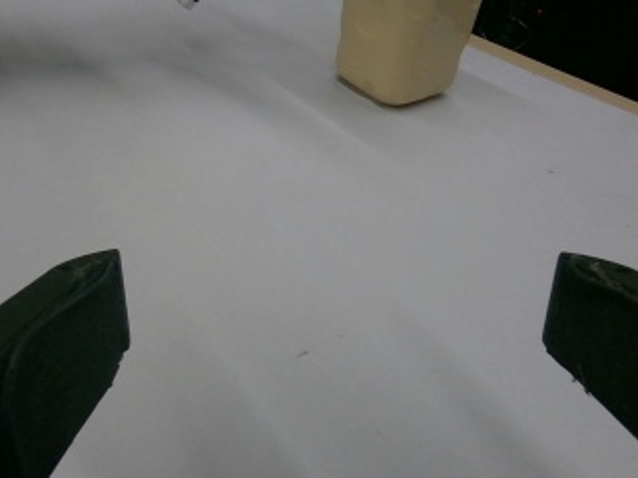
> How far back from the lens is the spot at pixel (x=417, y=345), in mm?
approx. 186 millimetres
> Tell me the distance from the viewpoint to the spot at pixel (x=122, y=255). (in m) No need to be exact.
approx. 0.20 metres
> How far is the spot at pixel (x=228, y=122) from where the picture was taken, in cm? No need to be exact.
approx. 31 centimetres
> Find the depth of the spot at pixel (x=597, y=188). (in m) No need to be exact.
approx. 0.29 metres
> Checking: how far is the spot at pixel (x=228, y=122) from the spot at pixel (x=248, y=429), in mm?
approx. 219 millimetres
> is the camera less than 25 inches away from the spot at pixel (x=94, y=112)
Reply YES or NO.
YES
